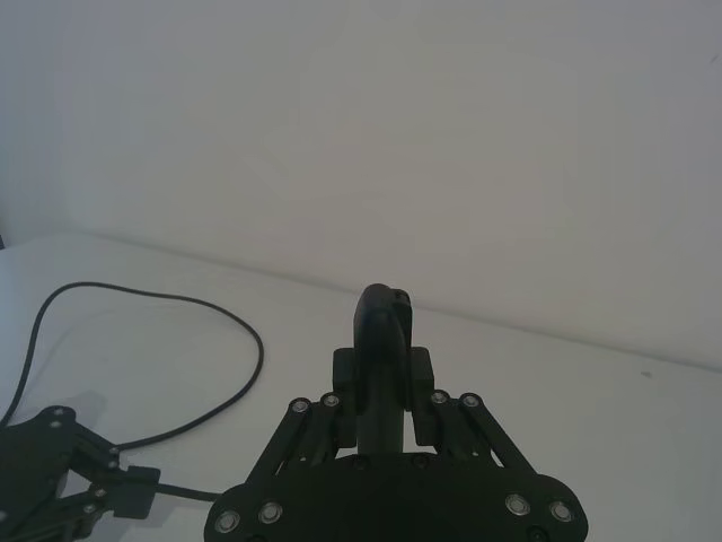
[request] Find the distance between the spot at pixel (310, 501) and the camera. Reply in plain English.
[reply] The distance from the camera to the spot at pixel (310, 501) is 4.0 inches.
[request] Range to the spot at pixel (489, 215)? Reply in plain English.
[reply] From the lens, the spot at pixel (489, 215) is about 16.6 inches away.
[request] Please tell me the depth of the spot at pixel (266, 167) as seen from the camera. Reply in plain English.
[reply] The picture puts the spot at pixel (266, 167) at a depth of 18.5 inches.
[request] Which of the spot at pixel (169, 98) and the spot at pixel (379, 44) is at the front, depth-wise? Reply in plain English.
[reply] When the spot at pixel (169, 98) and the spot at pixel (379, 44) are compared by distance to the camera, the closer is the spot at pixel (379, 44).
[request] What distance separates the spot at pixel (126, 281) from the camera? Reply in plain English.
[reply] The spot at pixel (126, 281) sits 19.5 inches from the camera.
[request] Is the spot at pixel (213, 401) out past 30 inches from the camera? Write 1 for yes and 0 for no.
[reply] 0
